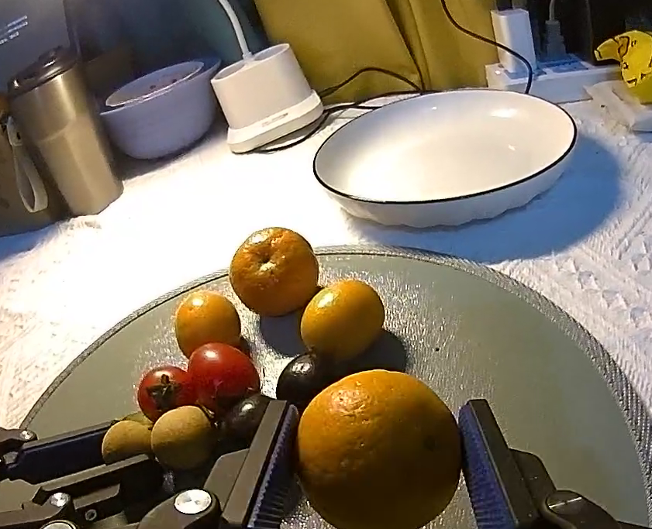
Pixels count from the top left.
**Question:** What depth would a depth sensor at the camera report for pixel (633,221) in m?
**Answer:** Somewhere near 0.224 meters.

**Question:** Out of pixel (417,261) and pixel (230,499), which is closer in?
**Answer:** It looks like pixel (230,499) is nearer.

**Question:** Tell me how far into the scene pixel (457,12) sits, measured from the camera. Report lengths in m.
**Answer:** Roughly 0.399 meters.

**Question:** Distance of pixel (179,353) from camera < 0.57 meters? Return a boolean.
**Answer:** True

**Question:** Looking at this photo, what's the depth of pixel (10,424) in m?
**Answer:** Approximately 0.240 meters.

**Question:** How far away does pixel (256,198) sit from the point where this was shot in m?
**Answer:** Roughly 0.371 meters from the viewpoint.

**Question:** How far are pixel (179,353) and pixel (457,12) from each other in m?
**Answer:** Close to 0.384 meters.

